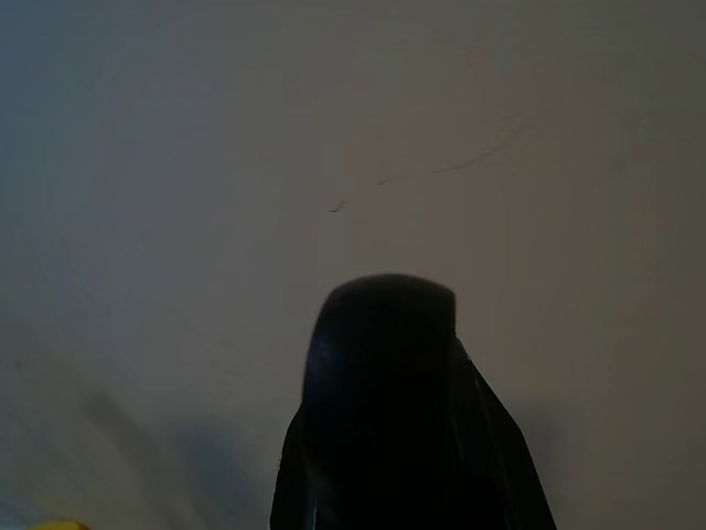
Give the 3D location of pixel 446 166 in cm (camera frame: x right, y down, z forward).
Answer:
(4.6, -4.6, 22.1)

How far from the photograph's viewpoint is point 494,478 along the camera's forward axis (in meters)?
0.068

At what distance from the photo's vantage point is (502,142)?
209 mm

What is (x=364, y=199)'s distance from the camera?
239mm

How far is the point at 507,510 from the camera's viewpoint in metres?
0.067

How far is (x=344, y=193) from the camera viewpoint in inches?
9.53

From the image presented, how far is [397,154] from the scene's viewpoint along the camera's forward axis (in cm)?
22.6

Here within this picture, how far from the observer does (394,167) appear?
22.9 centimetres

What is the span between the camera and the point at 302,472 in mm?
72

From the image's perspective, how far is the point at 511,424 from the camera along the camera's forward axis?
0.264 feet
